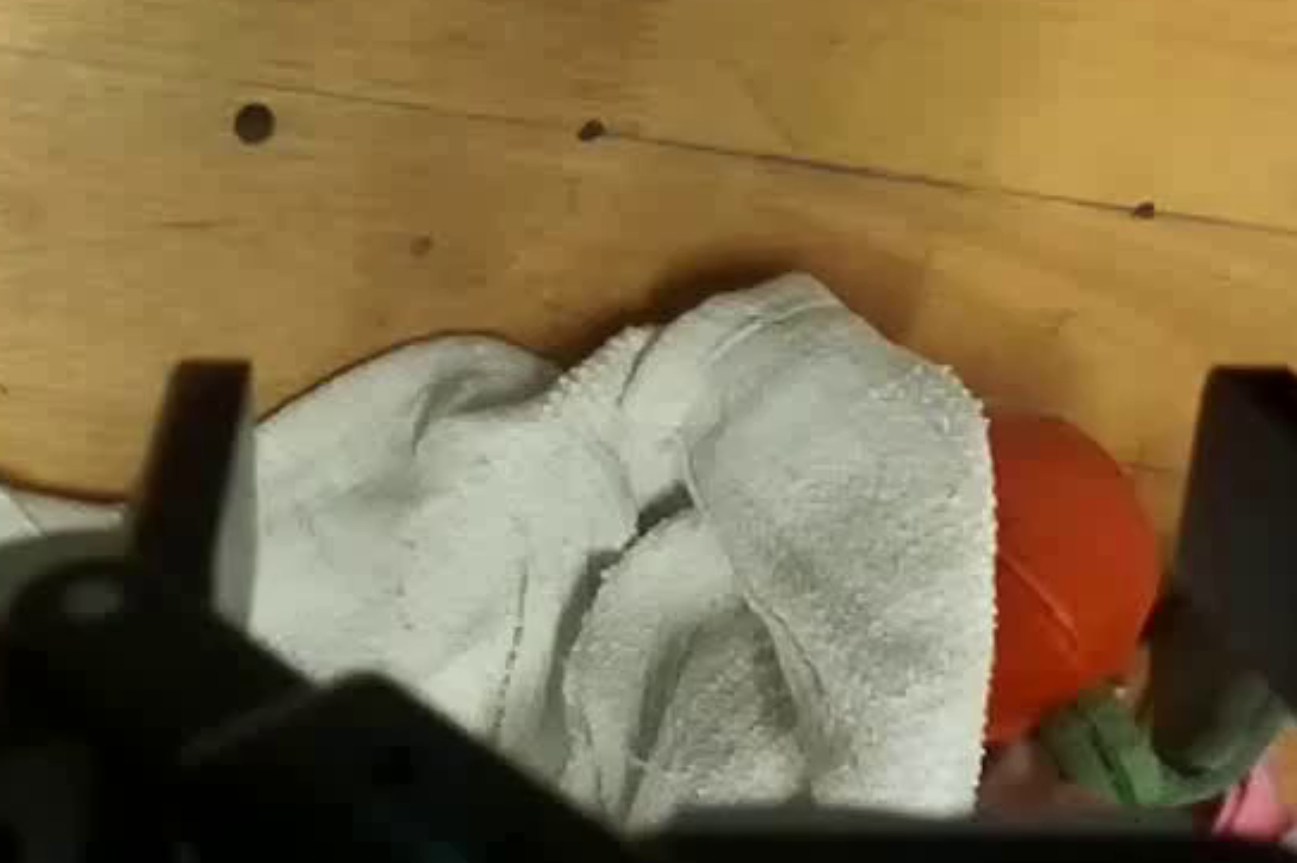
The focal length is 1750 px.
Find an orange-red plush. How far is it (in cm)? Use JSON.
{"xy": [1074, 535], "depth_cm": 38.0}
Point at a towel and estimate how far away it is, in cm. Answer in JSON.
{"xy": [649, 547], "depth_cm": 41.5}
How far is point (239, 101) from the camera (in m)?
0.391
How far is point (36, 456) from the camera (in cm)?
40.9
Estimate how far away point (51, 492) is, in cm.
41.2
